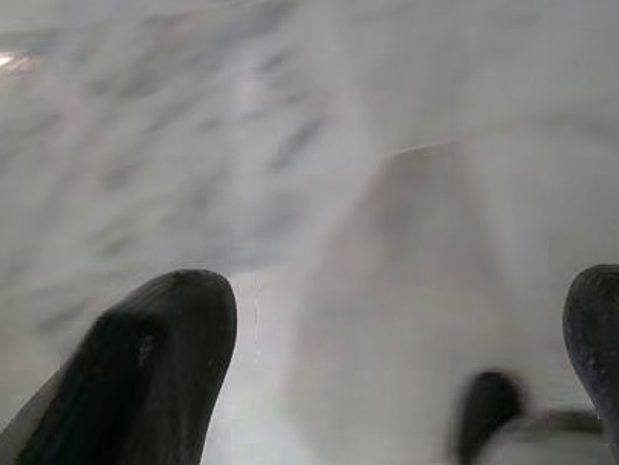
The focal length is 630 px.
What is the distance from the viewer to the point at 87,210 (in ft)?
2.732

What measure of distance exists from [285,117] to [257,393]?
0.342 meters

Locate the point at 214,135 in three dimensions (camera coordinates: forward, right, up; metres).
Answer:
(0.808, -0.119, 0.123)

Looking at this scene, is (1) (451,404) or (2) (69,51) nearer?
(1) (451,404)

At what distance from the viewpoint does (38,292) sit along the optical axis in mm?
836

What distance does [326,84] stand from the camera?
0.803m

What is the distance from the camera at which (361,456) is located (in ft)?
2.198

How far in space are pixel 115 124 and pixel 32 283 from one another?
234 millimetres

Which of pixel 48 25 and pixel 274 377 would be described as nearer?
pixel 274 377

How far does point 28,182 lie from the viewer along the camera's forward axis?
0.855 metres

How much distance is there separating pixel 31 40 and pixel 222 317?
0.907 meters

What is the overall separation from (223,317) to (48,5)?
92.0 centimetres

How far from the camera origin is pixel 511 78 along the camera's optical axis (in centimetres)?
78.8

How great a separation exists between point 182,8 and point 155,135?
0.180 m

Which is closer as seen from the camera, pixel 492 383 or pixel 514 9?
pixel 492 383

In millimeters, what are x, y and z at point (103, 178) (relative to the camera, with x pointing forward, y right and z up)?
(833, -266, 70)

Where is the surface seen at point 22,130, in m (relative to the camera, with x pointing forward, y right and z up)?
(0.867, -0.383, 0.136)

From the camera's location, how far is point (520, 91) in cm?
78.5

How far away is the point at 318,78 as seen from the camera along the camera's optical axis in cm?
80.7

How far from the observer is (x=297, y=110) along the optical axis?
79.8 cm

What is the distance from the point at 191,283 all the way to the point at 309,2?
0.802 metres
